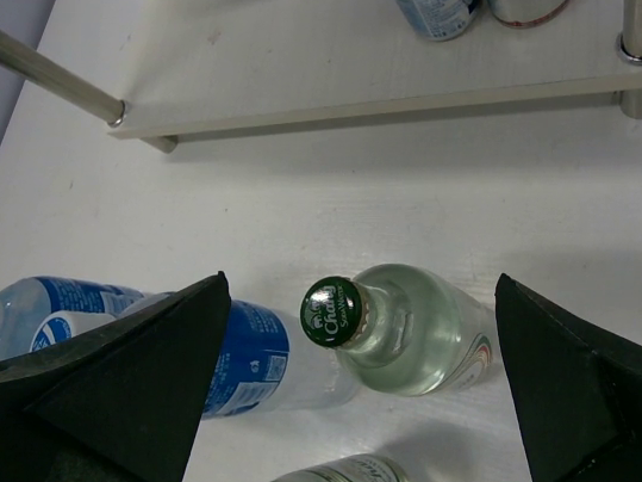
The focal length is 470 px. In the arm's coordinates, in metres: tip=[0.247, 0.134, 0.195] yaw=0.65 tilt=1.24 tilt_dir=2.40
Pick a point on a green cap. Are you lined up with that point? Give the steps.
Green cap: pixel (331, 307)
Where the gripper would land, going straight down: (440, 318)
Offset right in the image ≈ -0.023 m
Offset up in the image ≈ -0.001 m
Image right, in the arm's axes = (cos(yaw), sin(yaw)) = (cos(0.65), sin(0.65)) = (0.796, 0.605)
Image up, in the arm's axes = (-sin(yaw), cos(yaw)) = (-0.605, 0.796)
Move = offset right × image right + offset up × image up = -0.023 × (0.796, 0.605) + (-0.001) × (-0.605, 0.796) = (-0.018, -0.015) m
Goal = tip + move = (0.247, 0.134) + (-0.018, -0.015) = (0.229, 0.119) m
Distance to move = √((-0.018)² + (-0.015)²) = 0.023 m
Lined up (within 0.02 m)? 0.023 ≥ 0.02, so no
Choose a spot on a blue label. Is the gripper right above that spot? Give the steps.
Blue label: pixel (251, 364)
Where the gripper would land, going straight down: (440, 318)
Offset right in the image ≈ -0.097 m
Offset up in the image ≈ -0.019 m
Image right, in the arm's axes = (cos(yaw), sin(yaw)) = (cos(0.65), sin(0.65)) = (0.796, 0.605)
Image up, in the arm's axes = (-sin(yaw), cos(yaw)) = (-0.605, 0.796)
Move = offset right × image right + offset up × image up = -0.097 × (0.796, 0.605) + (-0.019) × (-0.605, 0.796) = (-0.066, -0.074) m
Goal = tip + move = (0.247, 0.134) + (-0.066, -0.074) = (0.181, 0.060) m
Distance to move = √((-0.066)² + (-0.074)²) = 0.099 m
Lined up (within 0.02 m)? 0.099 ≥ 0.02, so no
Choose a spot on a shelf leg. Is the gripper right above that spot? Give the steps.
Shelf leg: pixel (5, 50)
Where the gripper would land, going straight down: (440, 318)
Offset right in the image ≈ -0.332 m
Offset up in the image ≈ 0.222 m
Image right, in the arm's axes = (cos(yaw), sin(yaw)) = (cos(0.65), sin(0.65)) = (0.796, 0.605)
Image up, in the arm's axes = (-sin(yaw), cos(yaw)) = (-0.605, 0.796)
Move = offset right × image right + offset up × image up = -0.332 × (0.796, 0.605) + 0.222 × (-0.605, 0.796) = (-0.399, -0.024) m
Goal = tip + move = (0.247, 0.134) + (-0.399, -0.024) = (-0.152, 0.110) m
Distance to move = √((-0.399)² + (-0.024)²) = 0.400 m
Lined up (within 0.02 m)? 0.400 ≥ 0.02, so no
